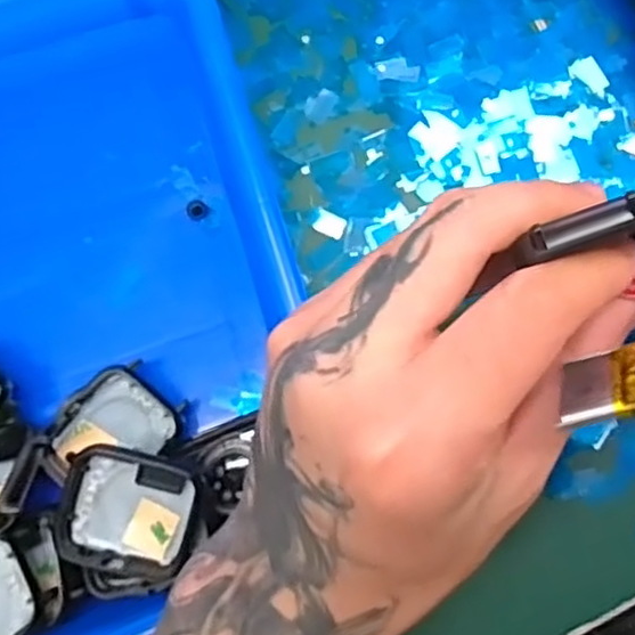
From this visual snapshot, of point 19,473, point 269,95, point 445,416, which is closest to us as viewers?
point 445,416

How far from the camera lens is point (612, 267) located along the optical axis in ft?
0.565

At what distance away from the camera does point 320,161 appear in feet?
0.998

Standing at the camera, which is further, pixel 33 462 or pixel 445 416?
pixel 33 462

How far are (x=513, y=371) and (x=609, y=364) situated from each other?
0.032 metres

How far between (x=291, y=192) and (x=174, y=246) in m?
0.050

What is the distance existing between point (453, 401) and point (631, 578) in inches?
6.70

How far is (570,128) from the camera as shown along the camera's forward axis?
0.287m

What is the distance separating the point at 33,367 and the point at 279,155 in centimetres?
12.1

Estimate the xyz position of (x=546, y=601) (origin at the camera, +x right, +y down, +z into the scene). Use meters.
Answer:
(0.083, 0.099, 0.278)

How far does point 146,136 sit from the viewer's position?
314 mm

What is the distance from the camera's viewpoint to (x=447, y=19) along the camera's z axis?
30.0 cm

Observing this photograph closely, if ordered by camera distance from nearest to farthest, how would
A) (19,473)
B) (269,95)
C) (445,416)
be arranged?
(445,416) < (19,473) < (269,95)

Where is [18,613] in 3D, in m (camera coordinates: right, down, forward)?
(-0.091, 0.090, 0.280)

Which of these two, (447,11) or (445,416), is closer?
(445,416)

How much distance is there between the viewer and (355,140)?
0.993ft

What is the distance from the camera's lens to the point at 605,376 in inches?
6.57

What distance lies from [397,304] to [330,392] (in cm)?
2.3

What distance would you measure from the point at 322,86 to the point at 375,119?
2.8cm

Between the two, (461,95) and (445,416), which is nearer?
(445,416)

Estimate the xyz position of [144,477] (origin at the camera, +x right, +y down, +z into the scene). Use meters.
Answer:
(-0.055, 0.050, 0.276)

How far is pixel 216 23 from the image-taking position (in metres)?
0.288

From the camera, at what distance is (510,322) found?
0.507 feet
